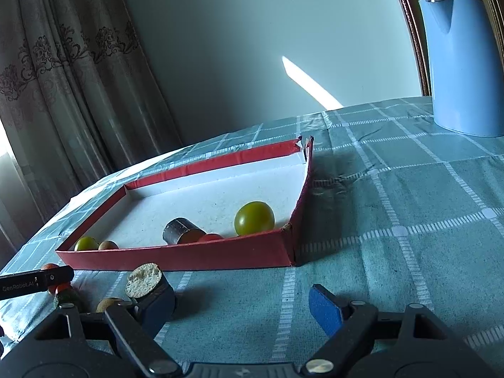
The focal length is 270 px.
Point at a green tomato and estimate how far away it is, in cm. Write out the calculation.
Pixel: (255, 216)
Opposite edges: (234, 221), (273, 213)
Apparent span = sqrt((273 - 234)**2 + (221 - 213)**2) = 40 px
True span ~ 3.4 cm
Distance = focal length * true span / apparent span = 270 * 3.4 / 40 = 22.9 cm
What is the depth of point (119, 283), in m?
0.252
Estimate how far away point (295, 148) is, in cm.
32.8
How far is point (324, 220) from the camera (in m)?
0.227
